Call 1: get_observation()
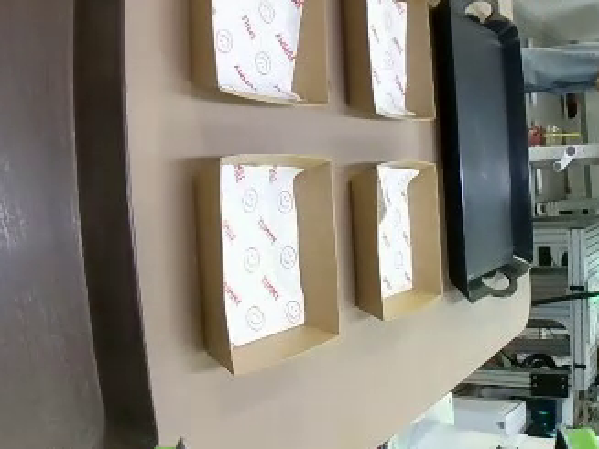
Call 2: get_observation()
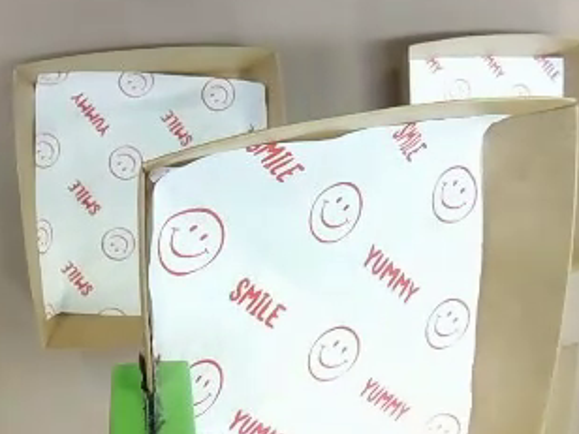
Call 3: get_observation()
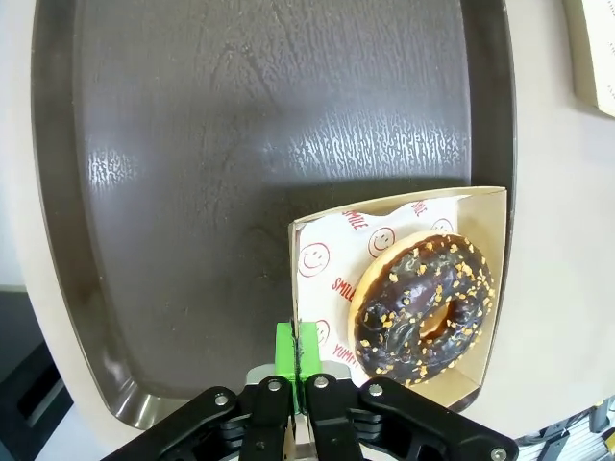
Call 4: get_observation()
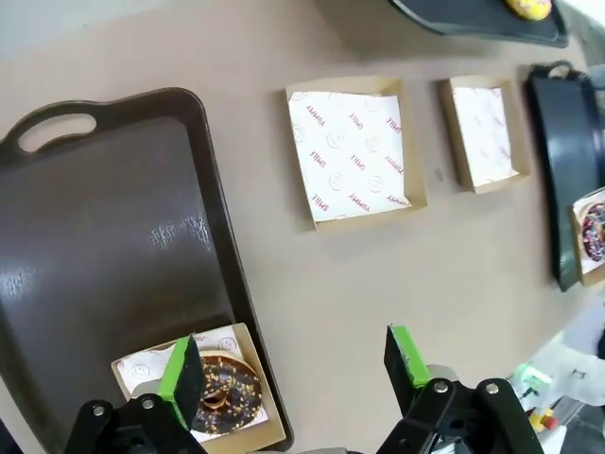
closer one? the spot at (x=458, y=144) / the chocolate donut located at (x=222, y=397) chocolate donut located at (x=222, y=397)
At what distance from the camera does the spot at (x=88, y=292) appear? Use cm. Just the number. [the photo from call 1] 37.4
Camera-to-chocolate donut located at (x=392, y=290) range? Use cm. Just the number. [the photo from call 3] 16.1
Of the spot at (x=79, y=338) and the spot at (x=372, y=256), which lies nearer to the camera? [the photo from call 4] spot at (x=79, y=338)
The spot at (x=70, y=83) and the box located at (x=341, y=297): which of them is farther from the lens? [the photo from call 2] spot at (x=70, y=83)
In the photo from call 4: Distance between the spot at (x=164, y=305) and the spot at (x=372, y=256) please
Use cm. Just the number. 22.3
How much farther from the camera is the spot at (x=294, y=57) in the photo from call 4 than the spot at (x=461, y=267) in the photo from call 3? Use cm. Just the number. 15.8
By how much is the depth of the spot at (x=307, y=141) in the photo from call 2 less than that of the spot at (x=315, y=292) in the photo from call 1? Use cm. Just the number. 37.7
